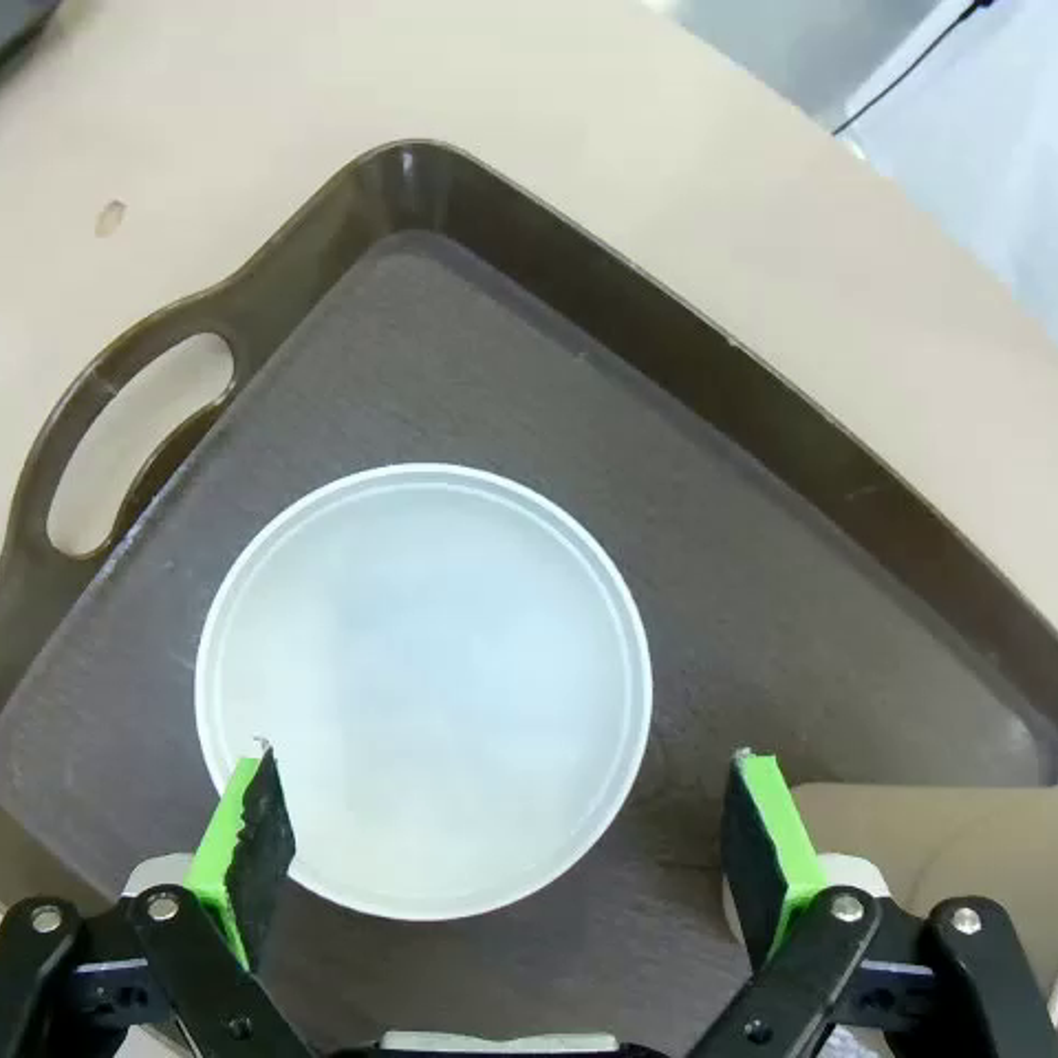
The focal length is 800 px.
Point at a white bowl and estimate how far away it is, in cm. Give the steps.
Pixel: (422, 686)
Edges: (276, 516), (577, 861)
Span in the image = √((577 - 276)² + (861 - 516)²) = 458 px
True span ≈ 11.6 cm
Distance = focal length · true span / span in the image = 800 · 11.6 / 458 = 20.3 cm
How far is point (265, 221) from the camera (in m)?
0.265
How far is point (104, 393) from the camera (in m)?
0.218
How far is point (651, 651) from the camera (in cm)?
25.5
